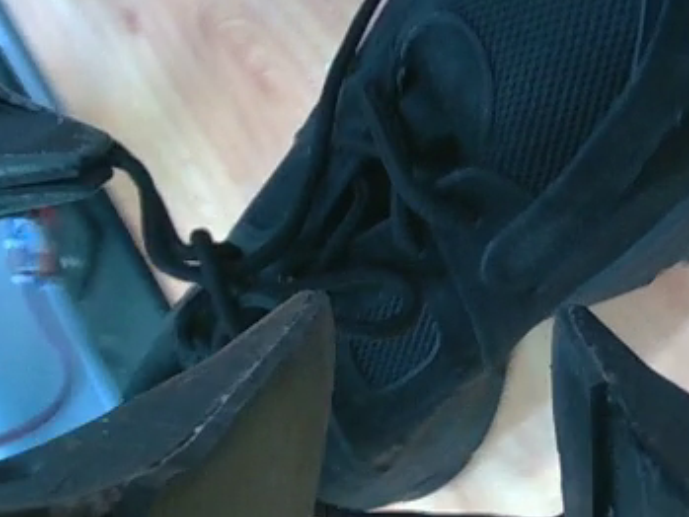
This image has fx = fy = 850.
[INFO] pixel 297,20 range from camera: 13 inches
[INFO] depth reading for pixel 89,360: 24 inches
[INFO] farther one between pixel 318,20 and pixel 508,154: Pixel 318,20
[INFO] measured distance pixel 89,360 to pixel 297,20: 14 inches
[INFO] estimated 3D distance, pixel 508,154 to pixel 74,251: 19 inches
[INFO] estimated depth of pixel 74,251: 23 inches
